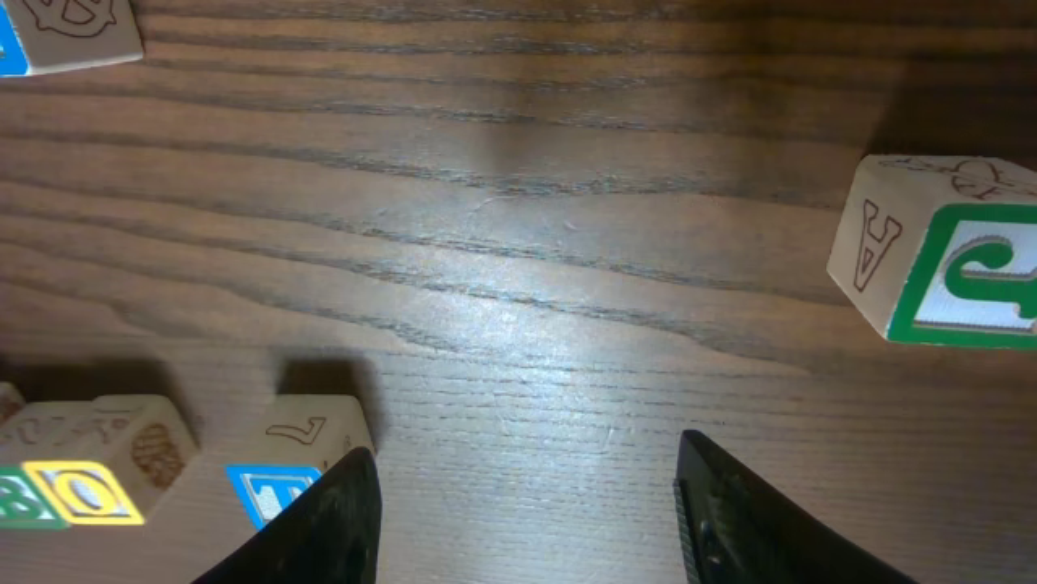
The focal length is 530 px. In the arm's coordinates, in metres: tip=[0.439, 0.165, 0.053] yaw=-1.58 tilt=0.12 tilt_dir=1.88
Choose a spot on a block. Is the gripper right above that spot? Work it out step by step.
Block: pixel (311, 427)
Spot straight below the gripper: (539, 317)
Gap right in the picture ≈ -0.068 m
Gap up in the picture ≈ -0.037 m
Picture right, in the arm's axes = (cos(yaw), sin(yaw)) = (cos(-1.58), sin(-1.58)) = (-0.009, -1.000)
Picture up, in the arm's axes = (-sin(yaw), cos(yaw)) = (1.000, -0.009)
Move = gap right × picture right + gap up × picture up = -0.068 × (-0.009, -1.000) + (-0.037) × (1.000, -0.009) = (-0.036, 0.068) m
Target = tip + move = (0.439, 0.165) + (-0.036, 0.068) = (0.403, 0.233) m
Length of the move = √((-0.036)² + 0.068²) = 0.077 m
Lined up (within 0.02 m)? 0.077 ≥ 0.02, so no
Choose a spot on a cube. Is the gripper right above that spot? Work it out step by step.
Cube: pixel (123, 451)
Spot straight below the gripper: (539, 317)
Gap right in the picture ≈ -0.128 m
Gap up in the picture ≈ -0.046 m
Picture right, in the arm's axes = (cos(yaw), sin(yaw)) = (cos(-1.58), sin(-1.58)) = (-0.009, -1.000)
Picture up, in the arm's axes = (-sin(yaw), cos(yaw)) = (1.000, -0.009)
Move = gap right × picture right + gap up × picture up = -0.128 × (-0.009, -1.000) + (-0.046) × (1.000, -0.009) = (-0.045, 0.128) m
Target = tip + move = (0.439, 0.165) + (-0.045, 0.128) = (0.394, 0.293) m
Length of the move = √((-0.045)² + 0.128²) = 0.136 m
Lined up (within 0.02 m)? 0.136 ≥ 0.02, so no
